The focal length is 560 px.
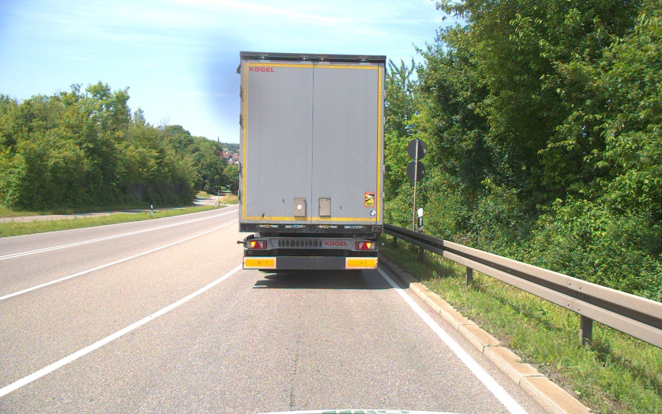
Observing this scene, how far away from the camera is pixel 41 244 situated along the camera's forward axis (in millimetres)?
18549

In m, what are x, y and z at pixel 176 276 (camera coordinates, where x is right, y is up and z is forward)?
(-3.22, -1.39, 11.16)

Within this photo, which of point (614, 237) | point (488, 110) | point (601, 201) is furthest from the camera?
point (488, 110)

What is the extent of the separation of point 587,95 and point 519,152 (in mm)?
7863

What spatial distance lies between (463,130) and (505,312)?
1055 centimetres

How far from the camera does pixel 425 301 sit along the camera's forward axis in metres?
8.76

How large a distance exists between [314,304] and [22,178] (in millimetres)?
40217

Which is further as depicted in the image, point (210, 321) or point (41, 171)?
point (41, 171)

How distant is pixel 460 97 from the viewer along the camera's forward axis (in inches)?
628

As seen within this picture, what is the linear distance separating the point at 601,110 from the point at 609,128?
0.64m

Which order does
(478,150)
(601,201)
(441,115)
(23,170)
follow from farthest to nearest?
(23,170)
(441,115)
(478,150)
(601,201)

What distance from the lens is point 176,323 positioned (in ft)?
22.7

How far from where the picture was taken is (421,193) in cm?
2362

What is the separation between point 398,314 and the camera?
7679 mm

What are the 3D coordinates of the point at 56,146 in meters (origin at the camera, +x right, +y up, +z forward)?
(-25.46, 4.98, 50.56)

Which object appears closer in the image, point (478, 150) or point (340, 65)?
point (340, 65)

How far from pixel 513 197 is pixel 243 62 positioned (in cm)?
816

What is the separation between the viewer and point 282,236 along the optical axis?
11.7 meters

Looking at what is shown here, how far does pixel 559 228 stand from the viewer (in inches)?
446

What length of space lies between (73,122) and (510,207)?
49.7 metres

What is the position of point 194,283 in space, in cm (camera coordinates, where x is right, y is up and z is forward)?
(-264, -142, 1036)

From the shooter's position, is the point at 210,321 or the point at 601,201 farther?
the point at 601,201

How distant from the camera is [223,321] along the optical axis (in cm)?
713
